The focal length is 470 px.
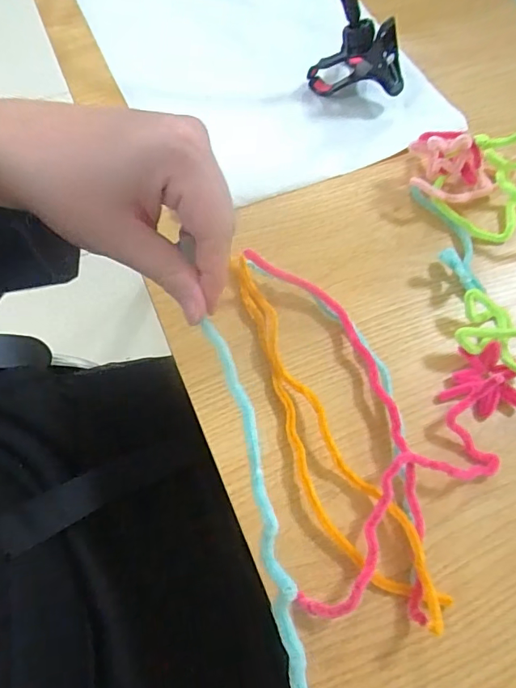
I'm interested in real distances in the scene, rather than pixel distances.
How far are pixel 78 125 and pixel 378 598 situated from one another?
29.9 cm

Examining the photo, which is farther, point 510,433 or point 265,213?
point 265,213

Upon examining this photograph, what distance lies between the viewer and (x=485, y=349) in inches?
13.17

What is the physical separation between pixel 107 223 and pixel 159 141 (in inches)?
1.78

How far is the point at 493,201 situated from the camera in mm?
402

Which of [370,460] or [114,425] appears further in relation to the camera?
[114,425]

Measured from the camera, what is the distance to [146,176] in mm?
203

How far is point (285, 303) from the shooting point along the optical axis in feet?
1.18

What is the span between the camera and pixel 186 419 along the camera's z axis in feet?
1.56

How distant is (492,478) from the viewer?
0.31 m

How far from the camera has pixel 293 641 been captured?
186 millimetres

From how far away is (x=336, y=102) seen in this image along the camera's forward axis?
448mm

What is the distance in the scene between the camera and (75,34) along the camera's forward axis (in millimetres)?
491

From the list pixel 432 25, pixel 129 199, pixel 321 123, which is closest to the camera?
pixel 129 199

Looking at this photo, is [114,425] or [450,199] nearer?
[450,199]

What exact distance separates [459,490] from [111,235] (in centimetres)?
26.2

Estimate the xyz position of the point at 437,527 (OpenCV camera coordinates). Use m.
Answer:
(0.113, 0.115, 0.297)

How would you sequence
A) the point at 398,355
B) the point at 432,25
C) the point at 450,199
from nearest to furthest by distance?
the point at 398,355 → the point at 450,199 → the point at 432,25

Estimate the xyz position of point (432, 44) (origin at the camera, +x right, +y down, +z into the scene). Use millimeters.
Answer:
(179, -308, 486)

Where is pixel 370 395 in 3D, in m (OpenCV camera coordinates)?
(0.078, 0.036, 0.329)

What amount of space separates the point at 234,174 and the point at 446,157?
20.8 centimetres

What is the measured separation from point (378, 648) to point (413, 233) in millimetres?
296

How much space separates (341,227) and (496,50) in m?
0.29
